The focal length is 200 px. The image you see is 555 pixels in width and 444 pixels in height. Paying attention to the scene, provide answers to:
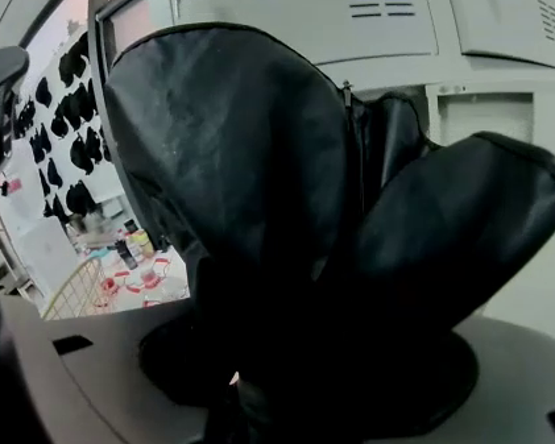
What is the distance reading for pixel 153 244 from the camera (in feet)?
4.00

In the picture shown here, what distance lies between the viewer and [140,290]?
89.1 centimetres

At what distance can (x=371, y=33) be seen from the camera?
550mm

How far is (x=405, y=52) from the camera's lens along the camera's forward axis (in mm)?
555

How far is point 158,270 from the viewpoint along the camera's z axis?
1.02m

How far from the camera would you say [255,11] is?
591 mm
